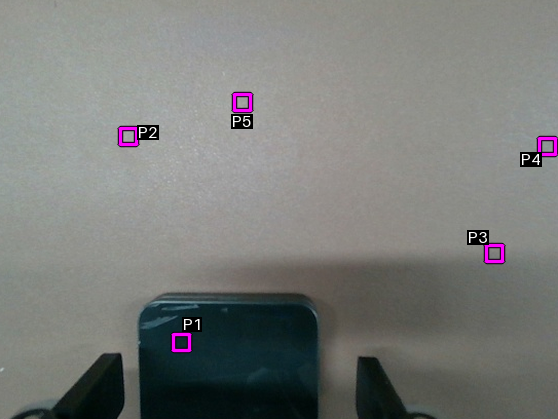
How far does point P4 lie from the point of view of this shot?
16.4 cm
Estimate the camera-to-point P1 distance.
15.5 cm
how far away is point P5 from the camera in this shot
16.9 cm
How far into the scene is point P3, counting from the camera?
16.4 cm
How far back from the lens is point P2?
17.1 cm
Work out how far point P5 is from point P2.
5.1 cm
